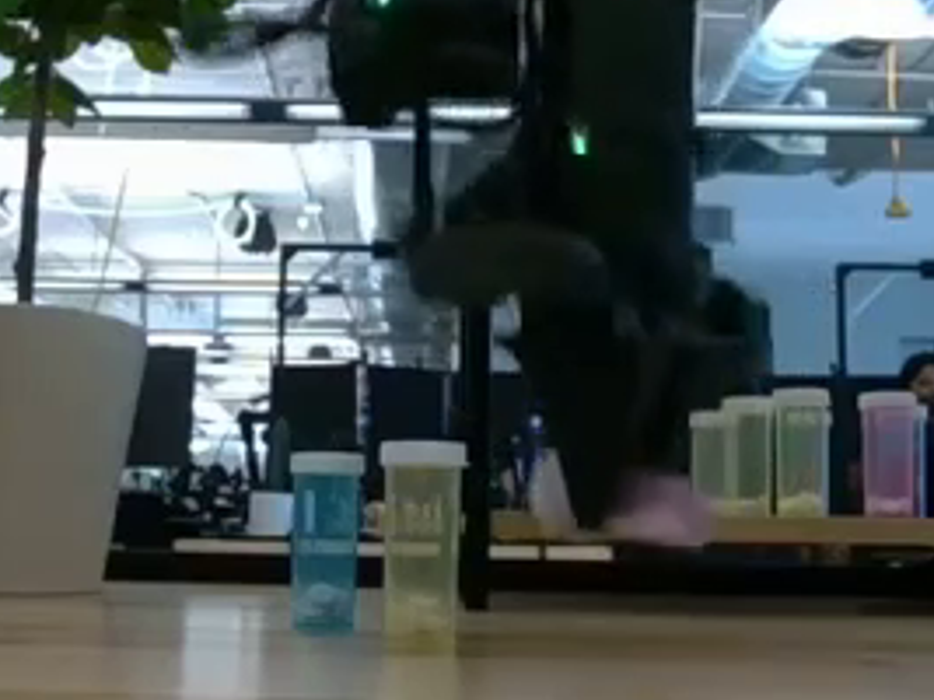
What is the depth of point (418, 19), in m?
0.40
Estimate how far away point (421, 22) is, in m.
0.40
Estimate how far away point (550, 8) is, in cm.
40.4
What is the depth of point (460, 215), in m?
0.42
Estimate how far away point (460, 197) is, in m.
0.42
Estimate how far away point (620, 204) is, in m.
0.39
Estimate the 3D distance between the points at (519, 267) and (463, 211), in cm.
9.3
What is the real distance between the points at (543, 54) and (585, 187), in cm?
5.4
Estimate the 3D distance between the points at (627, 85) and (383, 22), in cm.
8.8
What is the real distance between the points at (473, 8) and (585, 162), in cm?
6.6
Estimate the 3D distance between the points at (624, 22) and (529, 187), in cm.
6.7
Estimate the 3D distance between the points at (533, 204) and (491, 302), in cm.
8.9
